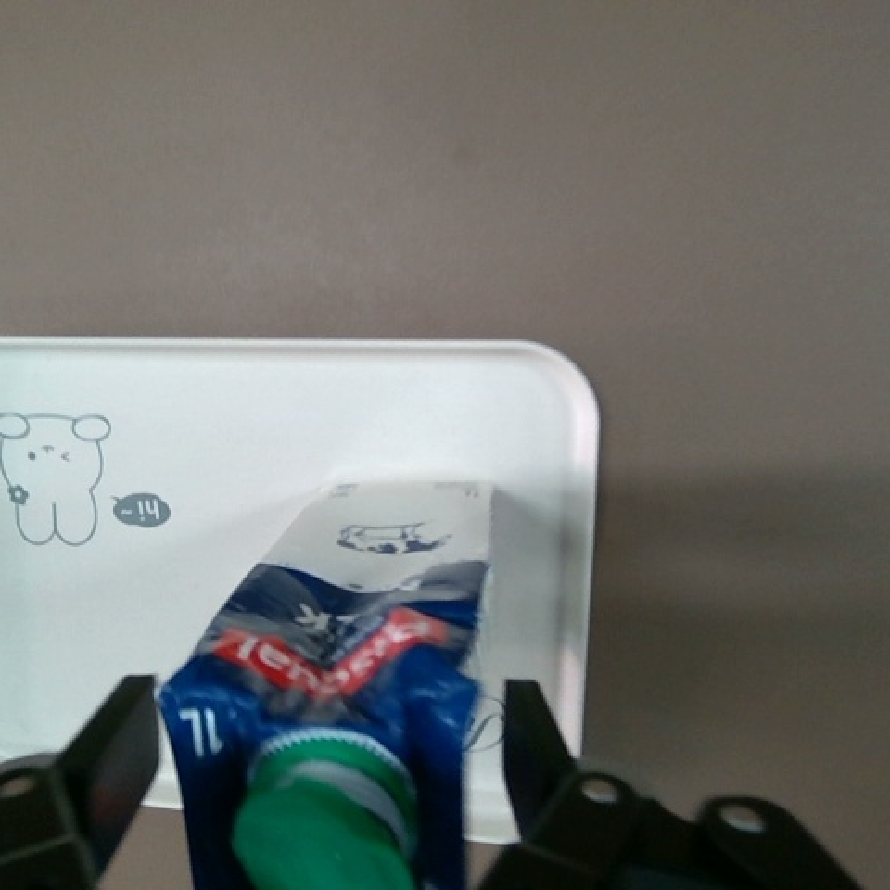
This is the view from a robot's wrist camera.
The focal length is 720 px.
Distance, please: fingertips to the tray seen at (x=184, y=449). [cm]
19.2 cm
